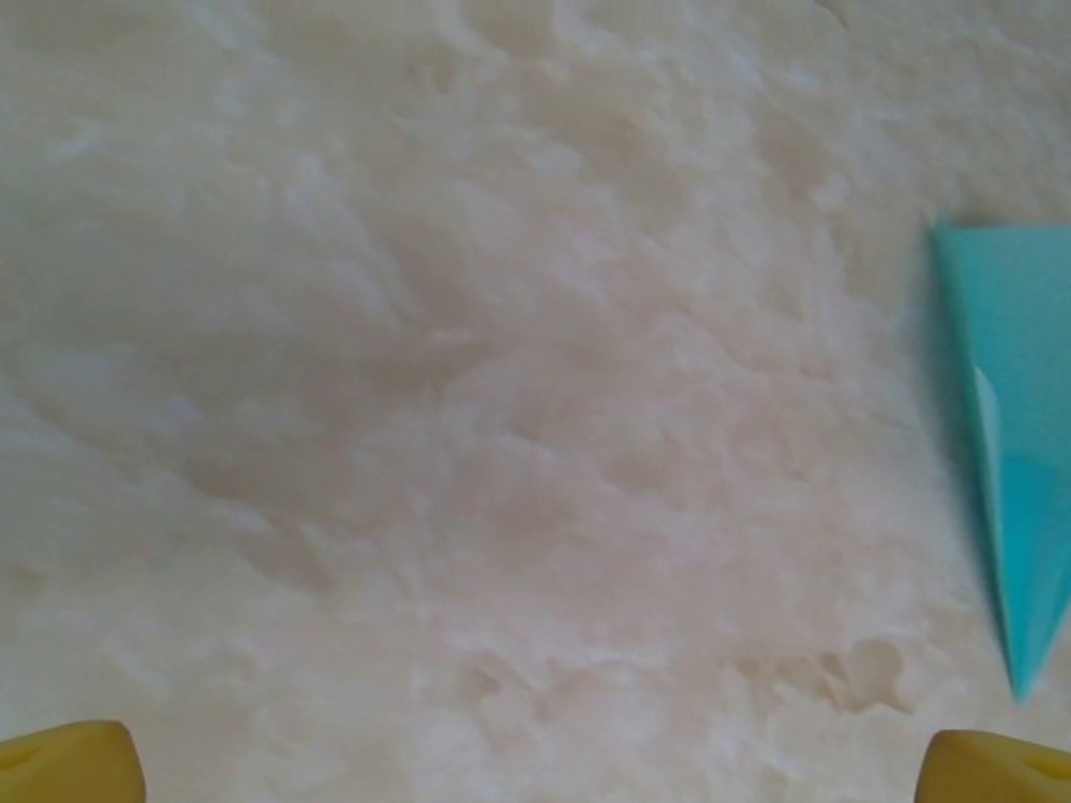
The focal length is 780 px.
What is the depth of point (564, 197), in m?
0.28
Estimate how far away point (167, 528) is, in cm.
20.5
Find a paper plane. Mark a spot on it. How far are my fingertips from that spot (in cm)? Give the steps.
Where the fingertips would meet: at (529, 767), depth ≈ 9.4 cm
Paper plane: at (1040, 298), depth ≈ 31.7 cm
Ahead = object depth − fingertip depth = 31.7 − 9.4 = 22.3 cm
Right of the fingertips ≈ 21.2 cm
Down from the fingertips ≈ -11.0 cm
Straight-line distance = √(ahead² + right² + down²) = √(22.3² + 21.2² + (-11.0)²) = 32.7 cm
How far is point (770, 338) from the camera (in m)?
0.30
